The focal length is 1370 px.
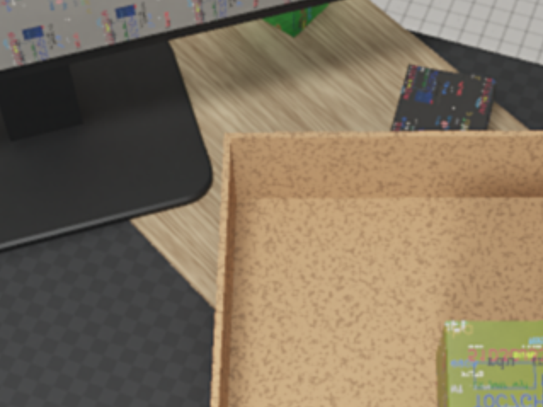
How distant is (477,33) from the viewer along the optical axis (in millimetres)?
2027

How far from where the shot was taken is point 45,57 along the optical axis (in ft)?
3.122

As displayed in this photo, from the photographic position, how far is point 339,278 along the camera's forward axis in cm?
95.4

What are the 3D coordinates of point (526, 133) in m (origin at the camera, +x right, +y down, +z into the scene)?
(0.174, -0.048, 0.931)

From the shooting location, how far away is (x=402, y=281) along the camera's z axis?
3.119 ft

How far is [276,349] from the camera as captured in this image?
0.923 metres

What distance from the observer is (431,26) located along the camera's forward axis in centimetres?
203.8

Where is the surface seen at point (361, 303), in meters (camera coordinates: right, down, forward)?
(0.062, 0.069, 0.942)

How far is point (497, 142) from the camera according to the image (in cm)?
93.6

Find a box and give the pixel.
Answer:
[538,385]

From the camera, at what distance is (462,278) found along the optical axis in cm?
95.1
